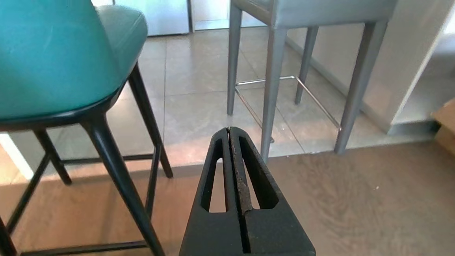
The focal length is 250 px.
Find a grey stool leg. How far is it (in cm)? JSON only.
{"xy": [374, 30], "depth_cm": 76.6}
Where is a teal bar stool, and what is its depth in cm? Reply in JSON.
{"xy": [47, 51], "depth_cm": 29.7}
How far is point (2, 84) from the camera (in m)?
0.307
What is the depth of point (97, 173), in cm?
102.8
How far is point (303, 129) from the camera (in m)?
1.222
